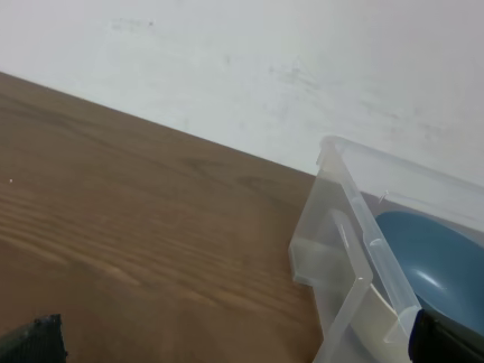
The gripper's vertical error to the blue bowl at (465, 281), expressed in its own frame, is 16.0 cm down.
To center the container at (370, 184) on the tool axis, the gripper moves 15.5 cm right and 8.7 cm down.
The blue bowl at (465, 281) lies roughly 36.2 cm from the fingertips.
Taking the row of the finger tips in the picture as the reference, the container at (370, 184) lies above it.
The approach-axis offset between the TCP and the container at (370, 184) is 30.1 cm.
